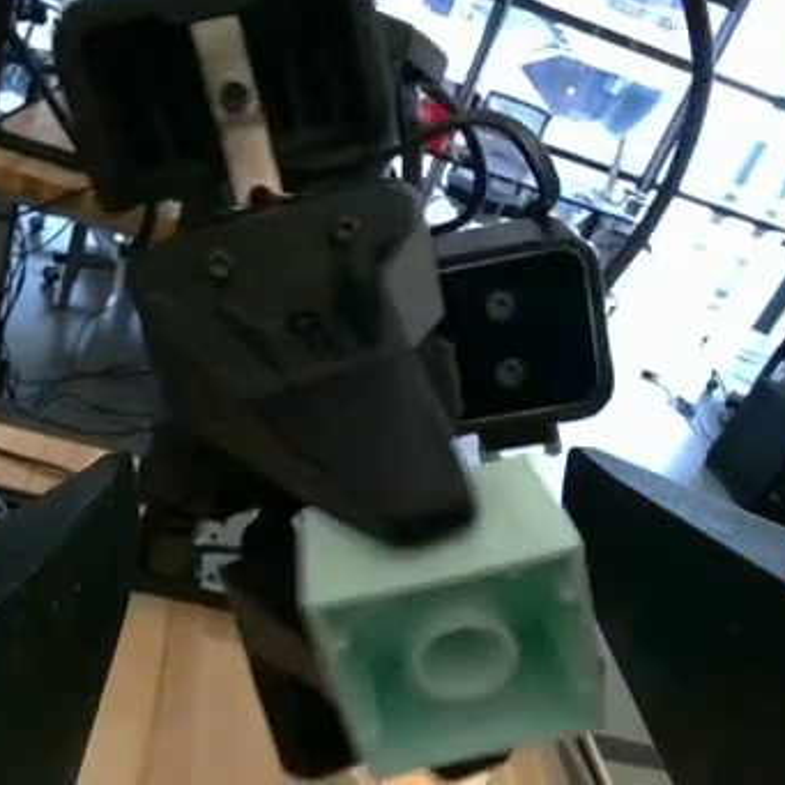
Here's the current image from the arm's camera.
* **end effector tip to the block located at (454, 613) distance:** 2.9 centimetres
